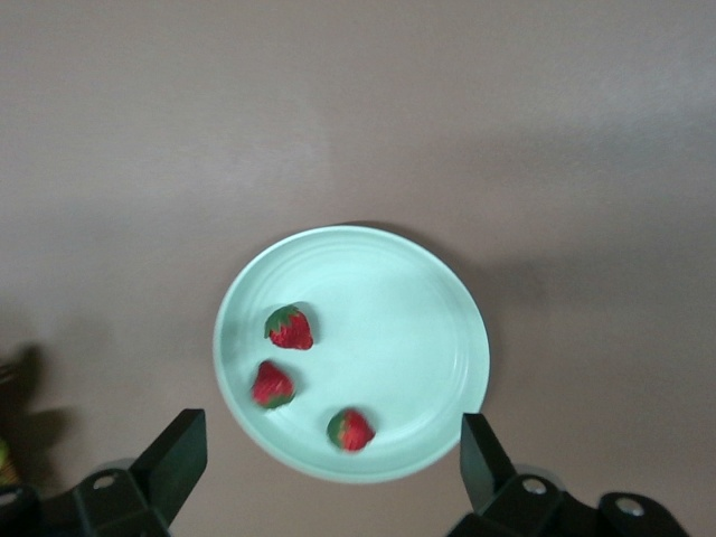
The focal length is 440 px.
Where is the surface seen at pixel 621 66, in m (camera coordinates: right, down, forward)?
(0.162, -0.129, 0.268)

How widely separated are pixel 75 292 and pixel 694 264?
0.464 metres

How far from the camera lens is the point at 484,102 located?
282 millimetres

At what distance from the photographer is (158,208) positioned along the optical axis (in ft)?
1.067

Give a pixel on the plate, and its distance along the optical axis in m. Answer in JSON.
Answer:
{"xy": [448, 336], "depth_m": 0.315}

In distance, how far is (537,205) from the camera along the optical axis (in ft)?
0.967

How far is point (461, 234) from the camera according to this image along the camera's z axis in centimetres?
30.5

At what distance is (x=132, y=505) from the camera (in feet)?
0.318

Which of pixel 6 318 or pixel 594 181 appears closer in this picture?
pixel 594 181

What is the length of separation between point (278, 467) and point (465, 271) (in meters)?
0.232

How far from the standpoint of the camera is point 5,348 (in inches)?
14.60

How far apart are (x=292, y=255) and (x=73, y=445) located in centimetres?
28.2

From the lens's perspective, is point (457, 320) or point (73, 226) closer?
point (457, 320)

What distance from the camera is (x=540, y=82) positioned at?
0.904 feet

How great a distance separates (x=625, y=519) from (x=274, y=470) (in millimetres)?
333

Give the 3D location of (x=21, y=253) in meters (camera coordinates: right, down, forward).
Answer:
(-0.274, -0.016, 0.347)

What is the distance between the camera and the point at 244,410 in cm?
33.4

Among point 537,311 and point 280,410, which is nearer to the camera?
point 537,311
